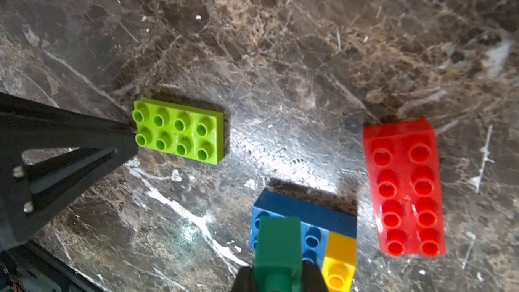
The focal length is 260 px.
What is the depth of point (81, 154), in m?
0.176
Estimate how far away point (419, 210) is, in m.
0.126
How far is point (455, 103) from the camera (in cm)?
12.7
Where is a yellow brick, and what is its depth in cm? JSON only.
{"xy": [339, 263], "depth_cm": 13.2}
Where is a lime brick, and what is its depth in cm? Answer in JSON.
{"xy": [182, 131], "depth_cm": 16.6}
